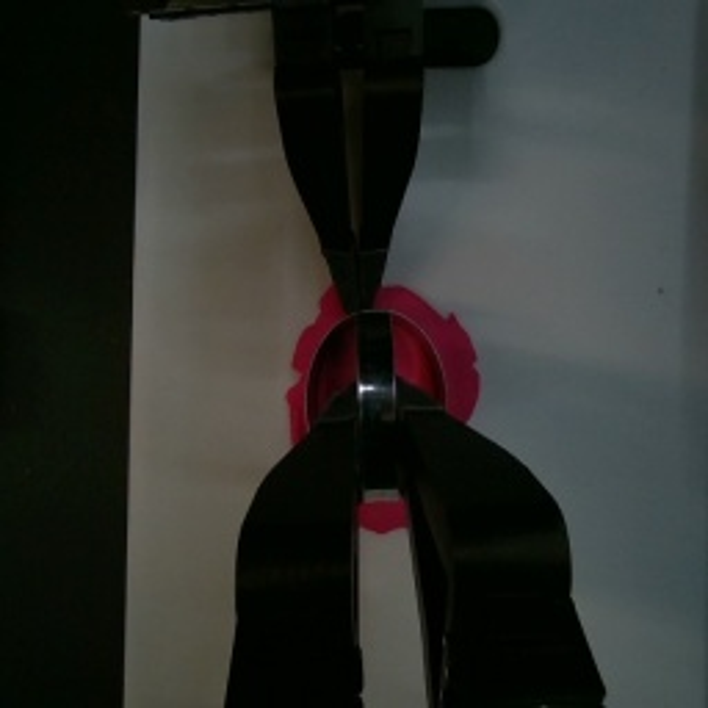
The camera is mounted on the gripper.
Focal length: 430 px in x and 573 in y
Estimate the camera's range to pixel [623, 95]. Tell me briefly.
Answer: Somewhere near 19.1 cm.
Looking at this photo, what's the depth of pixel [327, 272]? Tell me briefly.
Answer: About 20.3 cm from the camera.
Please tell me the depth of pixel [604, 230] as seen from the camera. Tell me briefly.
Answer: Estimated at 19.1 cm.
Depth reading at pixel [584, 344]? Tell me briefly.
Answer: Somewhere near 19.2 cm.
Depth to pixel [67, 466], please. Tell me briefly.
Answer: 21.5 cm, roughly.
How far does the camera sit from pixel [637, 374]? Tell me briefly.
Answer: About 18.9 cm.
